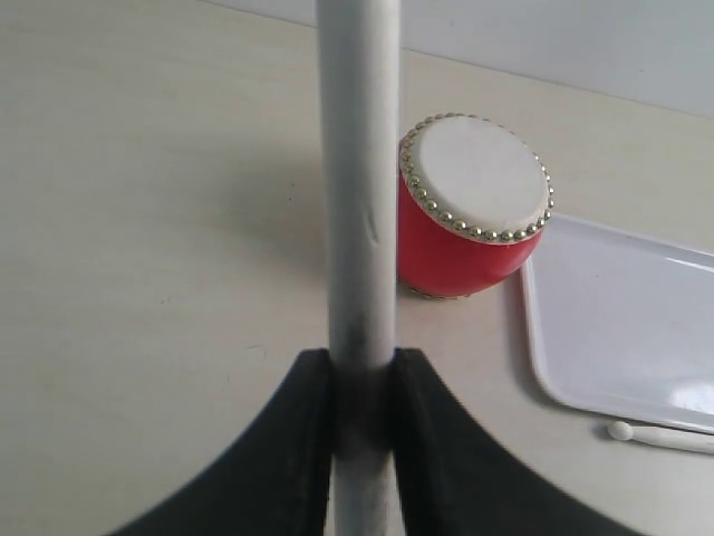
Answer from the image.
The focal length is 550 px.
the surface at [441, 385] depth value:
98 mm.
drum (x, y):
[474, 207]
